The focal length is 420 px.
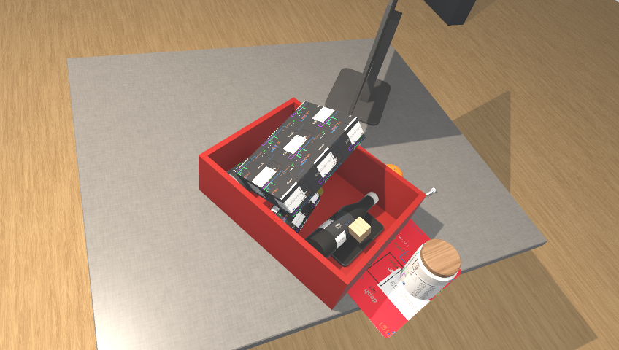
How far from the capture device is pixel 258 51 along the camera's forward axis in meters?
1.33

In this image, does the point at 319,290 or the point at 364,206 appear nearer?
the point at 319,290

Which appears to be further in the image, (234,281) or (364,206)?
(364,206)

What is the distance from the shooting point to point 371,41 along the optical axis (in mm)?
1495

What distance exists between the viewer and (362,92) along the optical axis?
1.24 metres

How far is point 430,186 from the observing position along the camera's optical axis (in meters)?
1.10

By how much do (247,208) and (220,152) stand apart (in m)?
0.14

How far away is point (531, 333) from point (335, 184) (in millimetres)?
1331

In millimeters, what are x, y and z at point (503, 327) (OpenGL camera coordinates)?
(826, -652, -1775)

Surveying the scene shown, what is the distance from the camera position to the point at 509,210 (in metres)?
1.11

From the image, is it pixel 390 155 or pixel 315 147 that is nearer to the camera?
pixel 315 147

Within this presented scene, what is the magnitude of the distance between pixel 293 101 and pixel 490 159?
1.79 metres

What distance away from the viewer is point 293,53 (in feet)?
4.45

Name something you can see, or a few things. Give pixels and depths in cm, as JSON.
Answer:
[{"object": "jar", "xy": [430, 269], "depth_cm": 80.8}, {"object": "box", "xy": [301, 156], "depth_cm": 79.7}, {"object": "bottle", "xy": [339, 225], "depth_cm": 87.5}, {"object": "monitor", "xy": [350, 77], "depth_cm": 132.0}]

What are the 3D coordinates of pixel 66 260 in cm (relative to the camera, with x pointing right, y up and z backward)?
(-93.0, -32.8, -159.2)

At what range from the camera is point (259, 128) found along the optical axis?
0.97 metres

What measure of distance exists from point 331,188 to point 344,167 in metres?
0.06

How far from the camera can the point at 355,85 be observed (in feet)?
4.26
